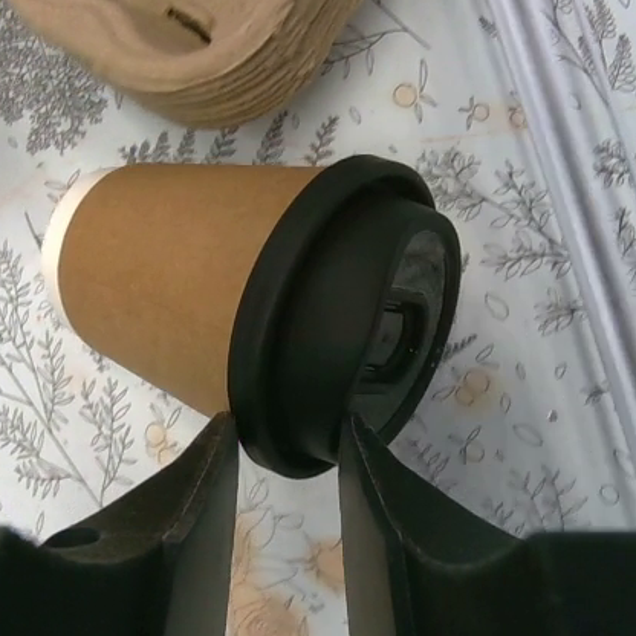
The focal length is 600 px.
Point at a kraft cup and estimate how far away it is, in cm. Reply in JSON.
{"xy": [283, 297], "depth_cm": 13.2}
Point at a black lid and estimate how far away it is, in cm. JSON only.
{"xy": [344, 318], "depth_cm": 13.2}
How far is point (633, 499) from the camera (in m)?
0.196
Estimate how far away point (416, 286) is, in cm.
16.1
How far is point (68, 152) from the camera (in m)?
0.253
